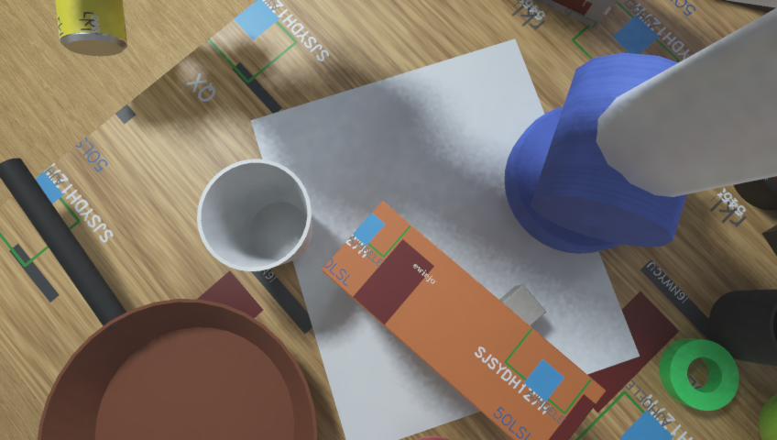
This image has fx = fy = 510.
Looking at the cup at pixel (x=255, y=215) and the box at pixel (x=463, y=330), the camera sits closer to the box.
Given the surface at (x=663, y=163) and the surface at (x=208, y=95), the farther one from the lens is the surface at (x=208, y=95).
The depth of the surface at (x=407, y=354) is 0.49 m.
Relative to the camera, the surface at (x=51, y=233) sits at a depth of 0.45 m.
